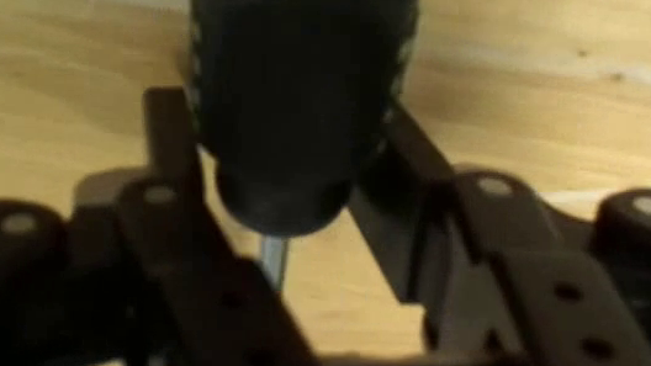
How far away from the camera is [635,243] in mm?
133

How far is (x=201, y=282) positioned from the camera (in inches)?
4.05

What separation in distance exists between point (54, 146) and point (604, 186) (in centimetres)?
11.4

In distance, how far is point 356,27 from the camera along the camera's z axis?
0.411ft

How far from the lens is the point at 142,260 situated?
0.11m

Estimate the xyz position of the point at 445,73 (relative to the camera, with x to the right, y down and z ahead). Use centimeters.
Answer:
(2.1, -2.0, 17.1)

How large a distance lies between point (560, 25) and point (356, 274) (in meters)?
0.10

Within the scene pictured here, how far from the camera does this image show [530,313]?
10.5 cm

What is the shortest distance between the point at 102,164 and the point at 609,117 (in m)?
0.10

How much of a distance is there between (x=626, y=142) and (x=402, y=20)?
0.08 metres

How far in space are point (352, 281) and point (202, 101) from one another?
0.12m

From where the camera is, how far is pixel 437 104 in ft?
0.58

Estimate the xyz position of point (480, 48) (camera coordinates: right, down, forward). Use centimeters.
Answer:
(2.7, -2.4, 16.6)

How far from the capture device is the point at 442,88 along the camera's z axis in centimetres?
17.4

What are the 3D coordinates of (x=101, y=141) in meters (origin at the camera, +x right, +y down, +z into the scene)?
(-0.047, -0.009, 0.186)

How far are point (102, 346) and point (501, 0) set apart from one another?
8.7cm

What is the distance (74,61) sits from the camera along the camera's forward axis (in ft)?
0.55

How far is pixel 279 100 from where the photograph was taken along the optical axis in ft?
0.44
